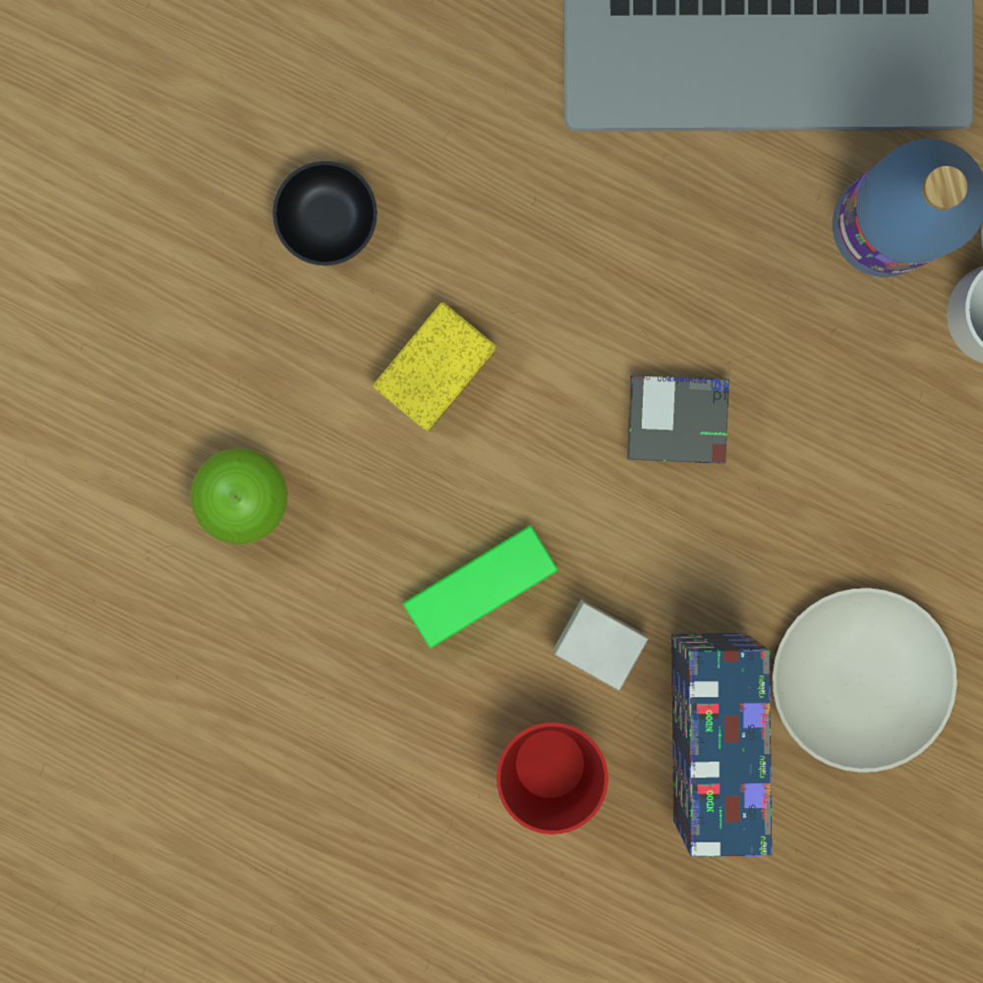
Along the camera's viewing axis, the block @ x=480, y=586 is 225 cm out.
By my estimate, the bowl @ x=324, y=213 is 227 cm from the camera.
Seen from the camera, the box @ x=600, y=645 lies at a depth of 221 cm.
The scene depth at point x=352, y=625 is 228 cm.
Measured from the camera, point x=869, y=230 is 208 cm away.
The distance of the bowl @ x=324, y=213 from the block @ x=480, y=586 is about 34 cm.
The camera sees point x=603, y=391 at a depth of 227 cm.
